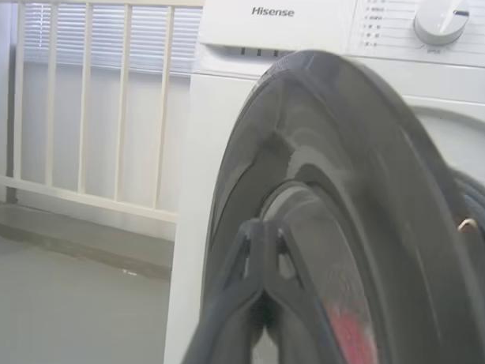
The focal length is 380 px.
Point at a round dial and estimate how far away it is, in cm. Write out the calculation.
Position in the image: (443, 13)
Edge pixels: (414, 20), (468, 20)
Size in pixels = 468 - 414 = 54 px
True size ~ 5.4 cm
Distance from the camera = focal length * true size / size in pixels = 380 * 5.4 / 54 = 38.0 cm
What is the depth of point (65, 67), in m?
1.461
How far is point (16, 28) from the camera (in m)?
1.505
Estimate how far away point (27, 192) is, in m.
1.668
